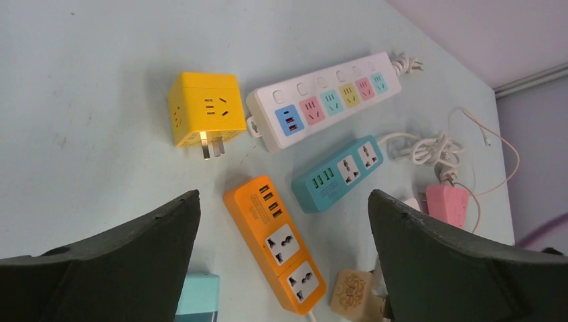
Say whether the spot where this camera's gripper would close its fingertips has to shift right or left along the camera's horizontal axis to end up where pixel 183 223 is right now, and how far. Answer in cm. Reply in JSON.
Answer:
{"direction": "left", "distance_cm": 4.3}

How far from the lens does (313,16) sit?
469 mm

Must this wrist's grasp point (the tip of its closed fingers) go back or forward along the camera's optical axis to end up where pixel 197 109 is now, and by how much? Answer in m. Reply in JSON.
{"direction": "forward", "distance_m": 0.114}

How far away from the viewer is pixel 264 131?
1.147 feet

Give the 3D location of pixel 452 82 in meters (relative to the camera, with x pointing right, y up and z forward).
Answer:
(0.410, 0.193, 0.704)

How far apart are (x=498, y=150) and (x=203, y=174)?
2.688 feet

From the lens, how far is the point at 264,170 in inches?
14.11

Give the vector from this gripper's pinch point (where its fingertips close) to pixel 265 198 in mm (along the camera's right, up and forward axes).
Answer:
(-21, -21, 167)

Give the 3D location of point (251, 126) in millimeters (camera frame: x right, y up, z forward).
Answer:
(-42, 43, 354)

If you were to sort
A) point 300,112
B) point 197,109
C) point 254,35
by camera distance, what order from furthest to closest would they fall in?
point 254,35
point 300,112
point 197,109

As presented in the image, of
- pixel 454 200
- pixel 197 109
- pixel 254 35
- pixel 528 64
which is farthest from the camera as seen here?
pixel 528 64

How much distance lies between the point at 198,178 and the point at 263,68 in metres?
0.18

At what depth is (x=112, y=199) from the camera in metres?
0.26

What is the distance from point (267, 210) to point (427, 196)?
33.4 centimetres

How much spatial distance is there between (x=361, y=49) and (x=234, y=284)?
44.3 cm

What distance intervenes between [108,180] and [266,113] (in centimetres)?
17.7

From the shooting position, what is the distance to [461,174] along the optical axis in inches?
25.01

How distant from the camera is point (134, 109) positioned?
288 mm

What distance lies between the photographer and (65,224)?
0.24 meters

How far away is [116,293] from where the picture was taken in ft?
0.25

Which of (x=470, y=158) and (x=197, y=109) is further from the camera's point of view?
(x=470, y=158)

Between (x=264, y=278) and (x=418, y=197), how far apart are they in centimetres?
33.7

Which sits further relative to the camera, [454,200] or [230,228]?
[454,200]

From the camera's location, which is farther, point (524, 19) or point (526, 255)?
point (524, 19)

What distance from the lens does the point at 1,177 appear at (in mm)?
224

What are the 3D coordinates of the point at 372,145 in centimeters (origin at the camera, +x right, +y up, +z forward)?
(13.0, 2.3, 43.5)

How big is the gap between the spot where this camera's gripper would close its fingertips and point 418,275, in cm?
7.4
